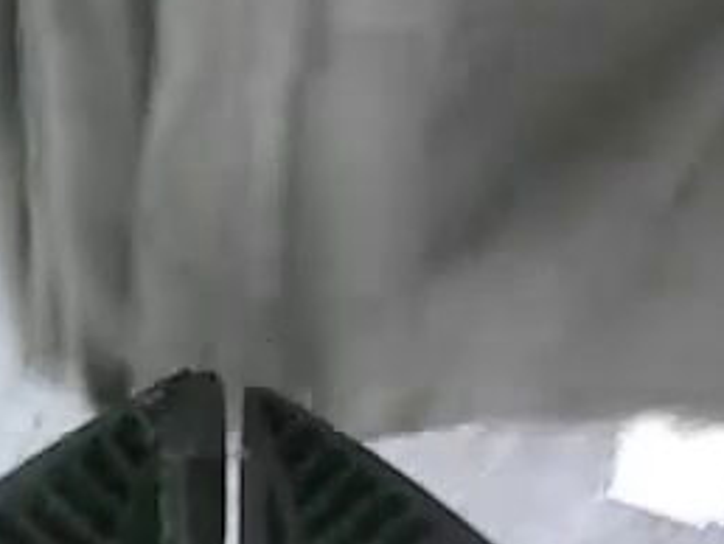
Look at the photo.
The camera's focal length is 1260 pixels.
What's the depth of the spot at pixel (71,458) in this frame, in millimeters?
116
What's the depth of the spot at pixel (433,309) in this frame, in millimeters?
184
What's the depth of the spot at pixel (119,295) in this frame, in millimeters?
185
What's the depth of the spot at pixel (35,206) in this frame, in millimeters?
186
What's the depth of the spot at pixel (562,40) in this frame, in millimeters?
169
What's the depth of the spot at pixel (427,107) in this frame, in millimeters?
171
